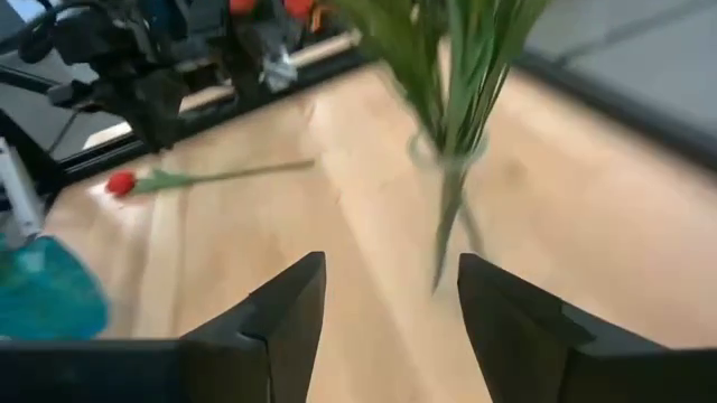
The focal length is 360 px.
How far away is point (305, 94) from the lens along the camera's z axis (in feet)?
2.048

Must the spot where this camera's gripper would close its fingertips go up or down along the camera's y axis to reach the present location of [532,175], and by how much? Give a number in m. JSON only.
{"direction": "up", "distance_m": 0.048}

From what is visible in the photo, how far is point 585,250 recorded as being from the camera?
29.0 centimetres

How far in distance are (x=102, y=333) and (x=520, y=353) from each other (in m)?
0.418

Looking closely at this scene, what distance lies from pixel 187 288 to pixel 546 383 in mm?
376

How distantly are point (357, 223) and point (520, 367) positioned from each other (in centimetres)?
30.6

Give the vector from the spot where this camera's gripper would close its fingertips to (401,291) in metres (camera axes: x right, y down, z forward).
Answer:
(0.026, 0.055, 0.197)

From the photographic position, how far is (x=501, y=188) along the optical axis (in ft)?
1.180

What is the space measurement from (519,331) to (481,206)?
0.292 m

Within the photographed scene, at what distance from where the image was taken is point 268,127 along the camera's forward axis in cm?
57.5

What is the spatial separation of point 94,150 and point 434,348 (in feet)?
2.190

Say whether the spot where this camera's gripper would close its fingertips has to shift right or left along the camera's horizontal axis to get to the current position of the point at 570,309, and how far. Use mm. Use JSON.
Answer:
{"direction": "right", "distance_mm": 31}

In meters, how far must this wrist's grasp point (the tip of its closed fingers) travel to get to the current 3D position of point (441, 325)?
0.191

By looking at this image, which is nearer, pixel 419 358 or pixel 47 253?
pixel 419 358

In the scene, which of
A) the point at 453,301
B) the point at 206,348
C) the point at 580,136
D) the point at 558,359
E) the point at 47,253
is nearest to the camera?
the point at 206,348

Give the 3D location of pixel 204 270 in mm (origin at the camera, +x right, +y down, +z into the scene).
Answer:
(-164, 70, 384)

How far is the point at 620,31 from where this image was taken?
1922 millimetres

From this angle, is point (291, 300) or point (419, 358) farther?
point (419, 358)

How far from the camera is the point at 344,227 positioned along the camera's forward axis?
376mm

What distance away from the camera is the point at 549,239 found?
0.306 m

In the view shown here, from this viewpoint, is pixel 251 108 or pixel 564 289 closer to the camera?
pixel 564 289

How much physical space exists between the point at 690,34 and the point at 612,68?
46.4 cm

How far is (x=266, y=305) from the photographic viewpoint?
7.0 centimetres

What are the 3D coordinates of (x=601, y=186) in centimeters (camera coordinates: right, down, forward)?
(22.2, -1.7, 33.0)

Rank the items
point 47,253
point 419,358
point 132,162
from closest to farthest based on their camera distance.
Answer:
1. point 419,358
2. point 47,253
3. point 132,162

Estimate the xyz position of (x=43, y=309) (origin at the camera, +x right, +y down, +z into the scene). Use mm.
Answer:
(-271, 90, 307)

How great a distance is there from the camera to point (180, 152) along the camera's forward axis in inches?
23.08
